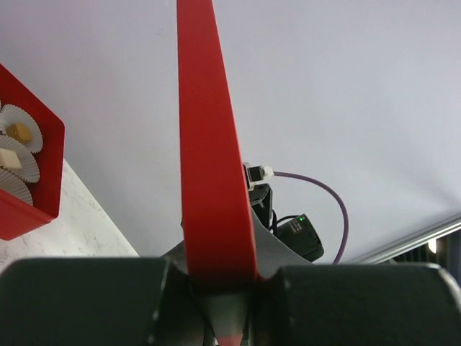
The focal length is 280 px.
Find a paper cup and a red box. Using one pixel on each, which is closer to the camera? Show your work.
Paper cup: at (29, 173), depth ≈ 39.9 cm
Red box: at (19, 218), depth ≈ 32.2 cm
Compare the depths: 32.2 < 39.9
Closer to the camera: red box
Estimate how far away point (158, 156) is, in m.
0.636
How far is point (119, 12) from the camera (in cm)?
50.1
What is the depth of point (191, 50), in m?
0.090
